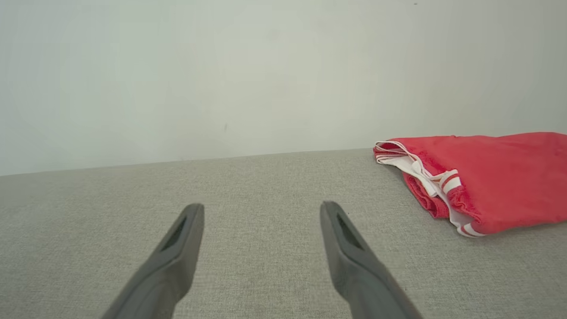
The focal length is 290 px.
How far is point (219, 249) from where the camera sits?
268mm

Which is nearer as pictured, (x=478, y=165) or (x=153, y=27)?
(x=478, y=165)

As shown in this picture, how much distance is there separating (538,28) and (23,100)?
1.061 m

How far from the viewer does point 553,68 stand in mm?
591

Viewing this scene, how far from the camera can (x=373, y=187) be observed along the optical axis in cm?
35.2

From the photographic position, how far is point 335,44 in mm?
592

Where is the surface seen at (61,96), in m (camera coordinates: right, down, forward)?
(-0.487, -0.139, 0.638)

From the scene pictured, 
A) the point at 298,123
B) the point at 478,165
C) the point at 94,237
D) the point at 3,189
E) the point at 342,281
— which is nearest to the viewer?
the point at 342,281

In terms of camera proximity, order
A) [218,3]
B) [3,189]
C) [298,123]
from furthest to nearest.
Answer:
1. [298,123]
2. [218,3]
3. [3,189]

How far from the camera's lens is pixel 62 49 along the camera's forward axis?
0.604 metres

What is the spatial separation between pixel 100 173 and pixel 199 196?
0.215 metres

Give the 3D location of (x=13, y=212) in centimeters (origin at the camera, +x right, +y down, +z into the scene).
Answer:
(-35.9, 6.8, 35.9)

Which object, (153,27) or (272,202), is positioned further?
(153,27)

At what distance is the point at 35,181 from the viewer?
458mm

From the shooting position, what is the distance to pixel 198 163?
1.553ft

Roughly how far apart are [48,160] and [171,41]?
17.39 inches

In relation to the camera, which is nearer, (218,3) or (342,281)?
(342,281)

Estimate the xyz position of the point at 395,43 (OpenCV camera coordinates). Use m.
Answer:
(0.209, -0.215, 0.588)

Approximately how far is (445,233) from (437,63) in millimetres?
438

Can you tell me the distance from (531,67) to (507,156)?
1.243ft

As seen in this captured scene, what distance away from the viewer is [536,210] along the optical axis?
0.870ft

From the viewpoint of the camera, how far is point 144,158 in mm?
687

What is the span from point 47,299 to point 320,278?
238 mm
